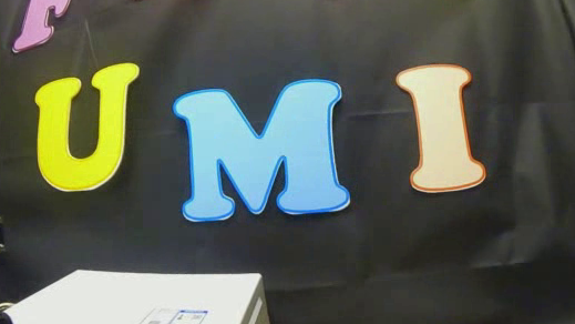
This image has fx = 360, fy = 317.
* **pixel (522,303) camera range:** 63 centimetres
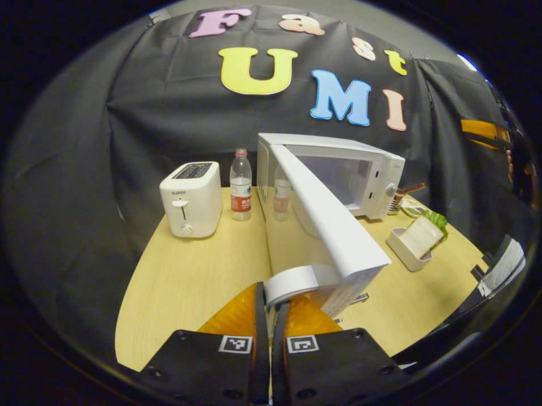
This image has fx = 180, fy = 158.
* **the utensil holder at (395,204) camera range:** 61 centimetres
